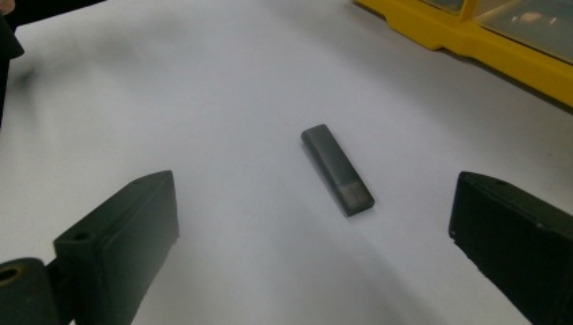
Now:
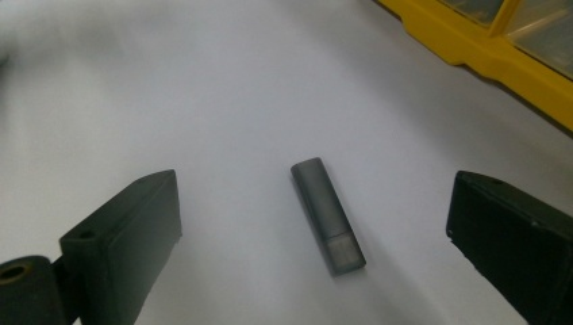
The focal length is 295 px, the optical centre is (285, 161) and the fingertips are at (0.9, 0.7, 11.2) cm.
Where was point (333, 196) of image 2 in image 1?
[340, 153]
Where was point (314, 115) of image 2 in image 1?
[316, 95]
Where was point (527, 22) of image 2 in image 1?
[490, 7]
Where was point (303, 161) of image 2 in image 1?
[311, 128]
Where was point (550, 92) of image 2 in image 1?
[516, 59]
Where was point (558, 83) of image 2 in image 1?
[522, 51]
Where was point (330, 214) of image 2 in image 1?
[338, 166]
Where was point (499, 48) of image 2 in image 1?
[469, 29]
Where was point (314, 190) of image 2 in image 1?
[322, 149]
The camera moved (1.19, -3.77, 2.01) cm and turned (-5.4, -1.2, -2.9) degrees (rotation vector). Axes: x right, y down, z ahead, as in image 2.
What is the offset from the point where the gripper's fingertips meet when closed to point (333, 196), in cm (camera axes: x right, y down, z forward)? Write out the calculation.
Match in image 1: (340, 153)
Lens distortion: small
Without the rotation = (340, 153) rotated by (5.4, 1.2, 2.9) degrees = (348, 128)
Disparity in y = 128 - 196 = -68 px
Pixels from centre = 128 - 161 = -33 px
Depth = (focal length * move down - pixels from centre * move ahead) / disparity = (295 * (-3.77) - (-33) * 2.01) / (-68) = (-1112.15 - (-66.33)) / (-68) = -1045.82 / (-68) = 15.4 cm
Right of the camera = (x - centre x) * depth / focal length = (333 - 285) * 15.4 / 295 = 2.5 cm
Down from the camera = (y - centre y) * depth / focal length = (196 - 161) * 15.4 / 295 = 1.8 cm
From the fingertips = (right, down, depth) - fingertips = (2.5, 1.8, 15.4) - (0.9, 0.7, 11.2) = (1.6, 1.1, 4.2) cm
If I closed now, would that point be between the fingertips? no
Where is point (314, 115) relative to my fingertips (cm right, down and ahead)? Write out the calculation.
Match in image 1: (316, 95)
Lens distortion: small
Without the rotation = (316, 95) rotated by (5.4, 1.2, 2.9) degrees = (327, 67)
Disparity in y = 67 - 115 = -48 px
Pixels from centre = 67 - 161 = -94 px
Depth = (focal length * move down - pixels from centre * move ahead) / disparity = (295 * (-3.77) - (-94) * 2.01) / (-48) = (-1112.15 - (-188.94)) / (-48) = -923.21 / (-48) = 19.2 cm
Right of the camera = (x - centre x) * depth / focal length = (314 - 285) * 19.2 / 295 = 1.9 cm
Down from the camera = (y - centre y) * depth / focal length = (115 - 161) * 19.2 / 295 = -3.0 cm
From the fingertips = (right, down, depth) - fingertips = (1.9, -3.0, 19.2) - (0.9, 0.7, 11.2) = (1.0, -3.7, 8.0) cm
If I closed now, would that point be between the fingertips? no
